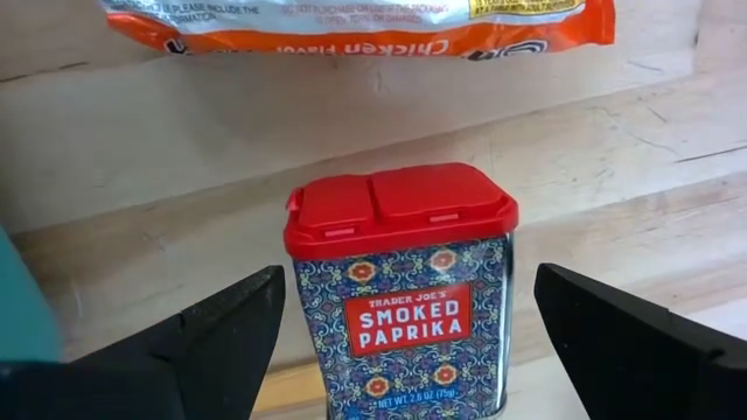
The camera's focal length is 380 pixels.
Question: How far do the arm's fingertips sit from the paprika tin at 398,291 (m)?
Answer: 0.005 m.

